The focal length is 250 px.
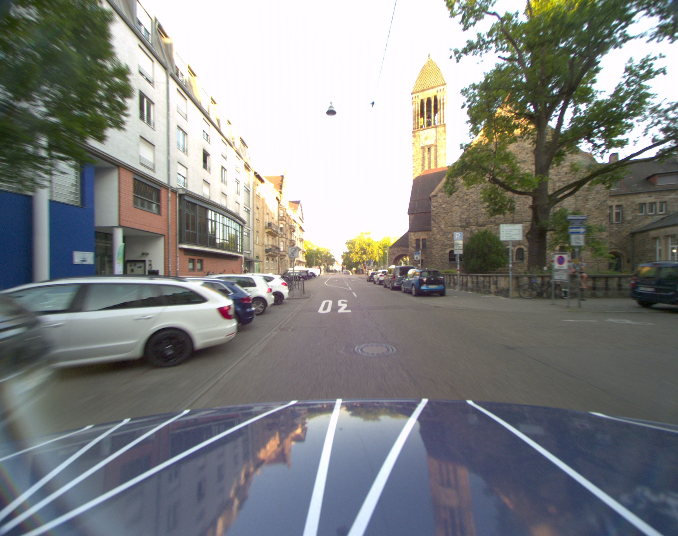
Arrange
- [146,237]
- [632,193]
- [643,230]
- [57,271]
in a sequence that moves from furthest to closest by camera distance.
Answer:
1. [632,193]
2. [643,230]
3. [146,237]
4. [57,271]

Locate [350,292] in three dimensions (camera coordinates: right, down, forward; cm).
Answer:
(87, 190, 1925)

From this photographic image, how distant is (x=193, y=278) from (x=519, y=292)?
2253cm

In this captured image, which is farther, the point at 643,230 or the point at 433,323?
the point at 643,230

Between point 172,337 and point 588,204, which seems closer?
point 172,337

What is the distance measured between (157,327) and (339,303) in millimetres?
9430

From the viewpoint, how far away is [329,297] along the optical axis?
15738 mm

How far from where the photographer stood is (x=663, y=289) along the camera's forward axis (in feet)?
29.1

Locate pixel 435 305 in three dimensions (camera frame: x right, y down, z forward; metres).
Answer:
(4.34, 1.71, 11.33)

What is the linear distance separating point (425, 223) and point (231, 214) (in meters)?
25.6

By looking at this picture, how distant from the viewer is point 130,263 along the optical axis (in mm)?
17614

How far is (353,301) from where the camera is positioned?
1366 cm

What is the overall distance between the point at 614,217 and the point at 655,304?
2519 centimetres

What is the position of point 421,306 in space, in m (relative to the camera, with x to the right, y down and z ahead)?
(3.72, 1.73, 11.38)

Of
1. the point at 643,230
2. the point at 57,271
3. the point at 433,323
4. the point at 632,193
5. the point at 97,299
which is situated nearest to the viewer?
the point at 97,299

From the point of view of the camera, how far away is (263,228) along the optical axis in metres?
40.1

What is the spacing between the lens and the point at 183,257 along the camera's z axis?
19.7 m

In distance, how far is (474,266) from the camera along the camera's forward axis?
27026 millimetres

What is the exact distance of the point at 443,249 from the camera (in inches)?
1215

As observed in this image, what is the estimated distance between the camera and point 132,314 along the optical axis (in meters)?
3.93

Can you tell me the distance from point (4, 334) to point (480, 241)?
3083 centimetres

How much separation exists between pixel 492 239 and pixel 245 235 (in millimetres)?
29442

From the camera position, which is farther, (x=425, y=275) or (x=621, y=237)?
(x=621, y=237)
